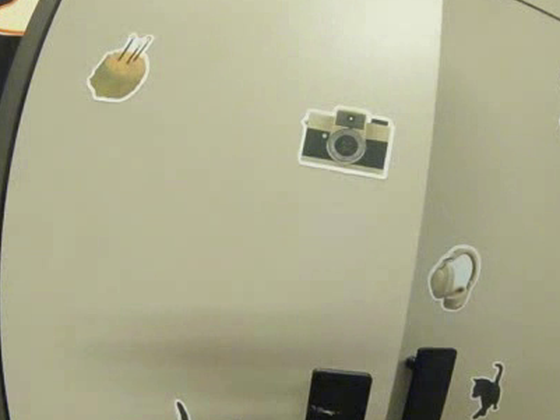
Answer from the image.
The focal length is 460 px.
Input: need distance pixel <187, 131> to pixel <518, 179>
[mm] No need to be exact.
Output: About 229 millimeters.
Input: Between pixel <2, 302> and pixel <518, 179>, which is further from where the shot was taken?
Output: Pixel <518, 179>.
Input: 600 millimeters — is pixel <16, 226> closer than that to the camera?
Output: Yes.
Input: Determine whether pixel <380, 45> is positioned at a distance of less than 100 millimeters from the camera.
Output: No.
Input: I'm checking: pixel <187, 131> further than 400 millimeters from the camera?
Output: No.
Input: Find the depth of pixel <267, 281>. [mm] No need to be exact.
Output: About 216 millimeters.
